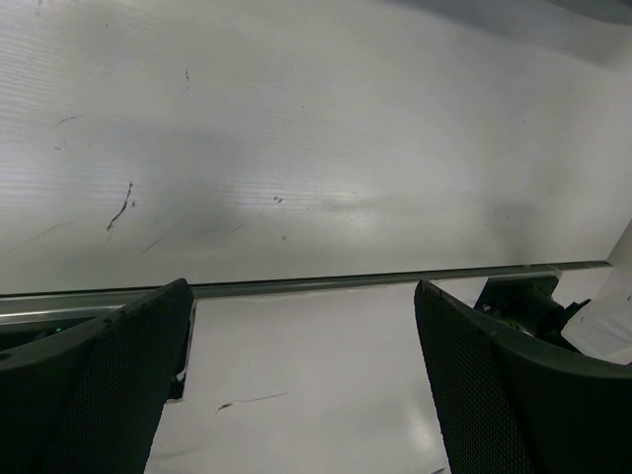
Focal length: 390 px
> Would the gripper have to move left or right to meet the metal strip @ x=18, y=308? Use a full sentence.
Horizontally, the metal strip @ x=18, y=308 is offset from the gripper to the left.
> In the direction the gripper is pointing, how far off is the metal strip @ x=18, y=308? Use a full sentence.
The metal strip @ x=18, y=308 lies ahead of the gripper tips, along the gripper axis, by 52mm.
